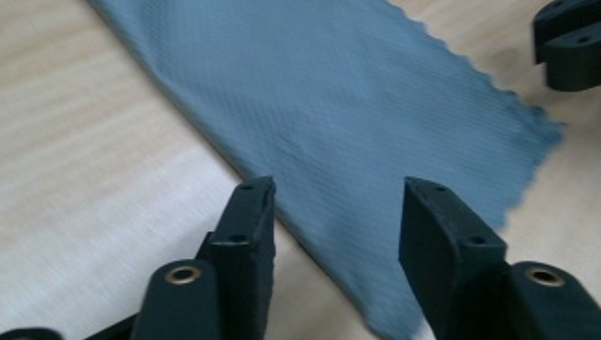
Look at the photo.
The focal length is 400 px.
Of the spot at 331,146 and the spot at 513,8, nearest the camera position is the spot at 331,146.
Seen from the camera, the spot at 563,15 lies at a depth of 6.4 in.
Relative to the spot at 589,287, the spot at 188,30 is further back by 1.1 in.
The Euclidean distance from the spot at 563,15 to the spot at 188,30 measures 5.9 in.
